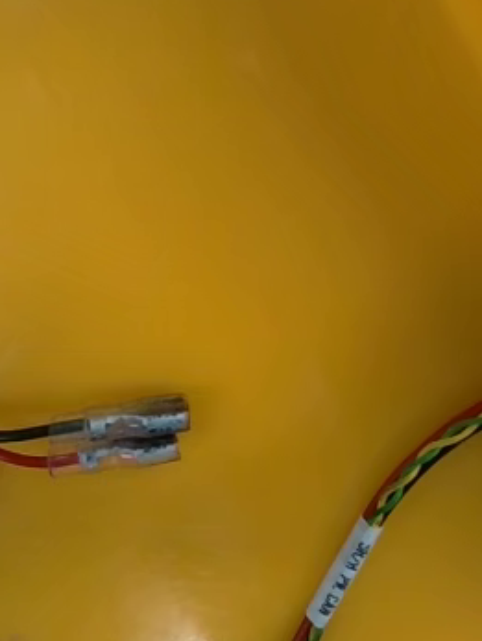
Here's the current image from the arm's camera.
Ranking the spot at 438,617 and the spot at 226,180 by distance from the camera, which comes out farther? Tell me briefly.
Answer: The spot at 438,617, by depth.
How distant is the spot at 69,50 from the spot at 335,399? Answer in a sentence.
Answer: It comes to 7.0 cm.
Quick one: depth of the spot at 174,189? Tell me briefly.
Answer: Around 11.4 cm.
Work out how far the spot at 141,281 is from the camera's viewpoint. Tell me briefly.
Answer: Close to 11.8 cm.
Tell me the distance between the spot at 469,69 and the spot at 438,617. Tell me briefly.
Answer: Somewhere around 10.0 cm.
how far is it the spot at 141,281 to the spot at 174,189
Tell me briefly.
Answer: approx 1.6 cm
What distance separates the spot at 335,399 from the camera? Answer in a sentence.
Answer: It's 12.6 cm away.
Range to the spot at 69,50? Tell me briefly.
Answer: Maybe 10.7 cm.
